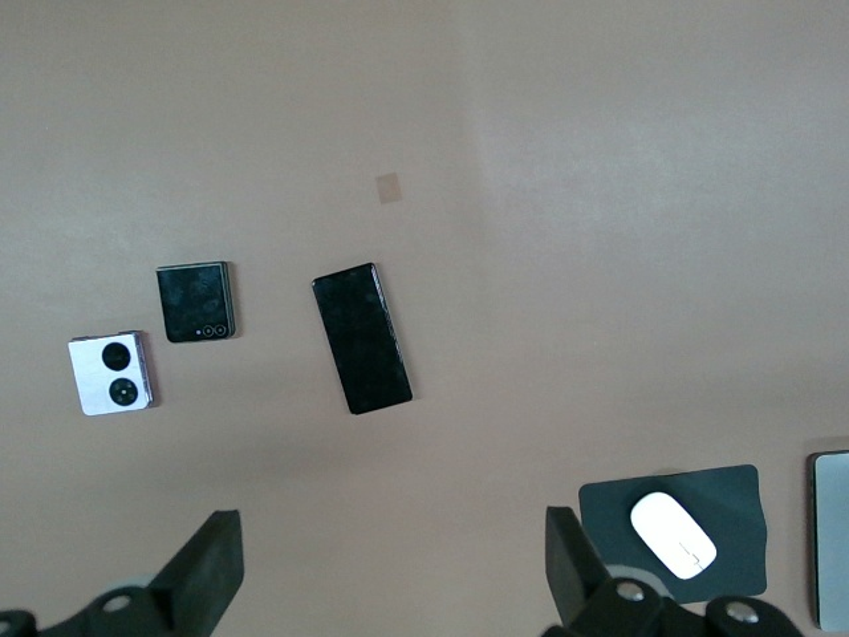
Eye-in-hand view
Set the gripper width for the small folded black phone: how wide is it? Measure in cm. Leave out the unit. 7.5
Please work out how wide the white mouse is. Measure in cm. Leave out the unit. 5.7
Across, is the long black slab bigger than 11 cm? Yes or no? No
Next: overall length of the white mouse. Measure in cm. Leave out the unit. 11.1
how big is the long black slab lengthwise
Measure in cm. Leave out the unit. 15.8
